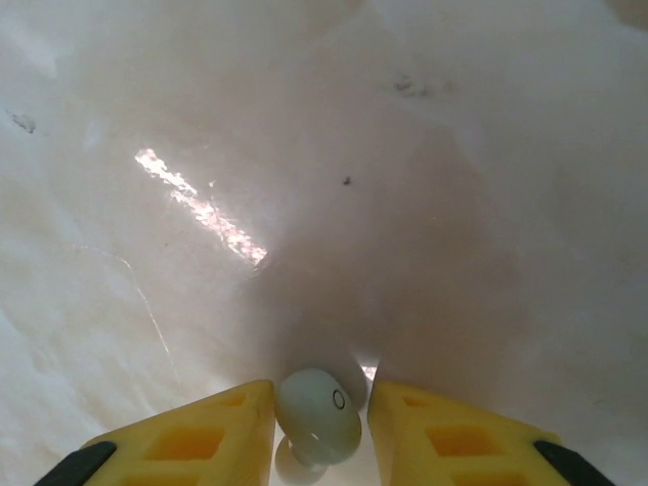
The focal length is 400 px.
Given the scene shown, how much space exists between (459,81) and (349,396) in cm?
6.8

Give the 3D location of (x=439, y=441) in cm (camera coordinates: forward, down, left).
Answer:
(7.1, 3.5, -2.1)

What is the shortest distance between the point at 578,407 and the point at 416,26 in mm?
81

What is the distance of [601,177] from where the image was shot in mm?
68

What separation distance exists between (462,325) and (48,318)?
10.3 centimetres

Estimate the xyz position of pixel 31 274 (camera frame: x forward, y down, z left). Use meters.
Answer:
(0.101, 0.008, 0.074)

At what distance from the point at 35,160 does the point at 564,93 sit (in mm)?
108

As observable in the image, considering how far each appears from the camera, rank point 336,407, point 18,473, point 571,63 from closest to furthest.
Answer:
1. point 571,63
2. point 336,407
3. point 18,473

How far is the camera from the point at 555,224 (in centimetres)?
7.2

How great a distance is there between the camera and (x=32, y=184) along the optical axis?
0.09 m

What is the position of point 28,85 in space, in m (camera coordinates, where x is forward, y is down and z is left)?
(0.085, -0.033, 0.063)

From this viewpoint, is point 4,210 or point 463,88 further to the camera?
point 4,210

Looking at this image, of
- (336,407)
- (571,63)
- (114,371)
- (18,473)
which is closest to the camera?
(571,63)

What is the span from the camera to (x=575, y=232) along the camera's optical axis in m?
0.07

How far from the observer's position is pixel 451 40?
0.218 feet

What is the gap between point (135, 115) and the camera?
82 millimetres

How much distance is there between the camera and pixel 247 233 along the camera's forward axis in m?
0.09

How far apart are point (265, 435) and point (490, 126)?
73 millimetres

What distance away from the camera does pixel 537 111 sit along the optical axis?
0.07 meters

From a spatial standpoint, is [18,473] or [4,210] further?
[18,473]

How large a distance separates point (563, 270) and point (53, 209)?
110mm

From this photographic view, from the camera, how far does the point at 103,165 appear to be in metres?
0.09

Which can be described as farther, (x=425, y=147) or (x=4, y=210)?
(x=4, y=210)
